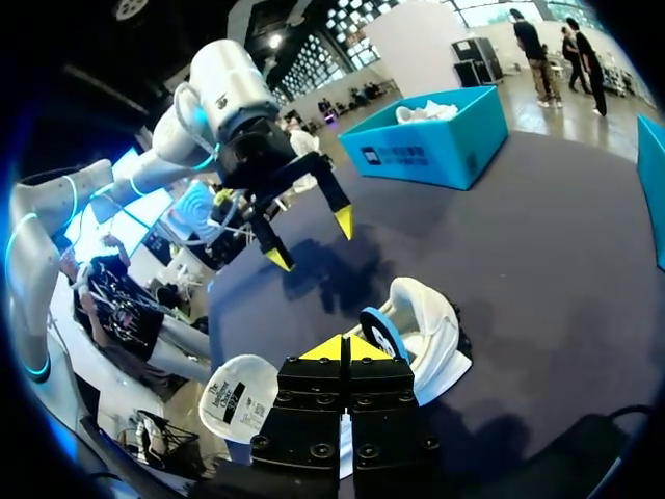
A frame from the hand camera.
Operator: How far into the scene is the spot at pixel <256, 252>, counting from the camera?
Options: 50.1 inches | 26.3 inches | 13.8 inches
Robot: 26.3 inches
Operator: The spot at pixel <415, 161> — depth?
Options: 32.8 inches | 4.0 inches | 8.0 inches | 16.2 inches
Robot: 16.2 inches
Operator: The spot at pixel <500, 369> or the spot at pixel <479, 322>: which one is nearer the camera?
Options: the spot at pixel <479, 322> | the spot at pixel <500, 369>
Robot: the spot at pixel <500, 369>
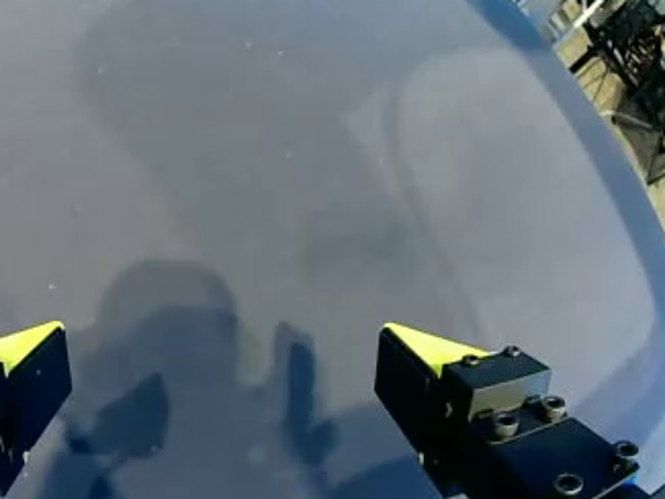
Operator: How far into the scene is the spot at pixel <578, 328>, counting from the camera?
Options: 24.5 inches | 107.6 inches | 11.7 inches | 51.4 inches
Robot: 11.7 inches
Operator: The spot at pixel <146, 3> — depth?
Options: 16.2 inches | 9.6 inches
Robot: 9.6 inches
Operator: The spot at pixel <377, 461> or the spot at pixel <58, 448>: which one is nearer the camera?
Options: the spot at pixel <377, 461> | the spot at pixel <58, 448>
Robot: the spot at pixel <58, 448>
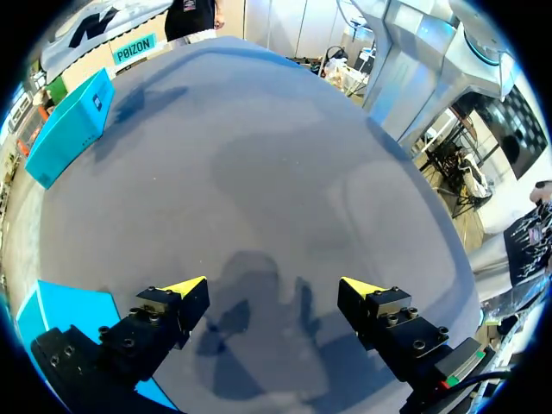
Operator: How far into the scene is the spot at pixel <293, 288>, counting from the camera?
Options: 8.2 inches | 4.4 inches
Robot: 8.2 inches
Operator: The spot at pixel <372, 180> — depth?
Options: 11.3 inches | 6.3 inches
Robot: 11.3 inches
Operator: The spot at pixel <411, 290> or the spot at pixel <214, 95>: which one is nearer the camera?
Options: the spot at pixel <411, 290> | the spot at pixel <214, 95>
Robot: the spot at pixel <411, 290>
